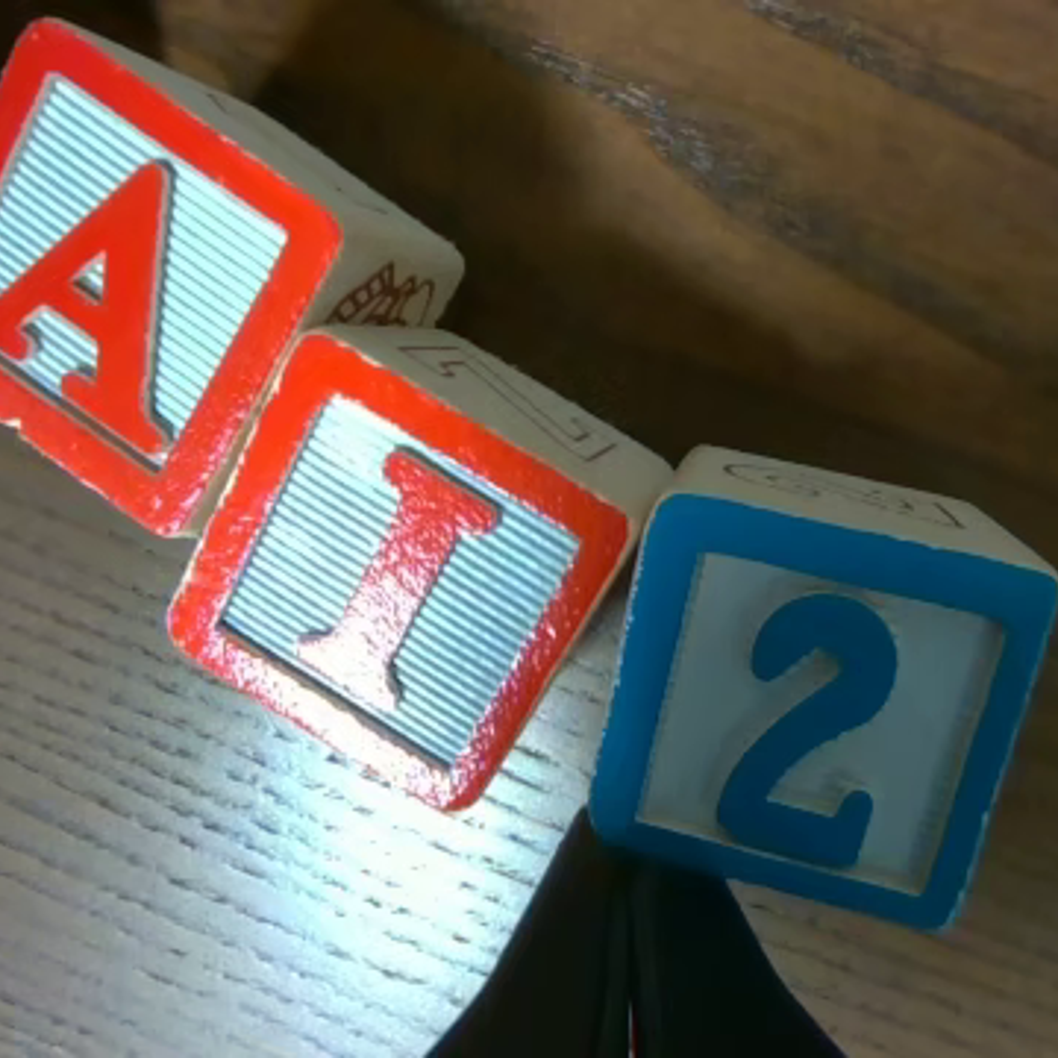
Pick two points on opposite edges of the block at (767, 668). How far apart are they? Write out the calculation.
Actual span: about 2.9 cm
Endpoints: (628, 631), (1014, 734)
Span in the image = sqrt((1014 - 628)^2 + (734 - 631)^2) = 400 px
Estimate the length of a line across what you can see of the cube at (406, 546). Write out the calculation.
Actual span: about 3.0 cm
Endpoints: (247, 451), (569, 645)
Span in the image = sqrt((569 - 247)^2 + (645 - 451)^2) = 376 px
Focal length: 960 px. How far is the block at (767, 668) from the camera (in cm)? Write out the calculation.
Distance from the camera = focal length * actual span / span in the image = 960 * 2.9 / 400 = 7.0 cm
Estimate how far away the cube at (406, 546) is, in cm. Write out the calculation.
Distance from the camera = focal length * actual span / span in the image = 960 * 3.0 / 376 = 7.7 cm
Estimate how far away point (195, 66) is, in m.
0.099
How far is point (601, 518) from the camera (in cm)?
7.2
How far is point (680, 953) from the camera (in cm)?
6.6
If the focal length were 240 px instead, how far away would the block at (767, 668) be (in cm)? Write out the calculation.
Distance from the camera = focal length * actual span / span in the image = 240 * 2.9 / 400 = 1.7 cm
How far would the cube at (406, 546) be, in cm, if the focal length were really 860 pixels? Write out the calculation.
Distance from the camera = focal length * actual span / span in the image = 860 * 3.0 / 376 = 6.9 cm
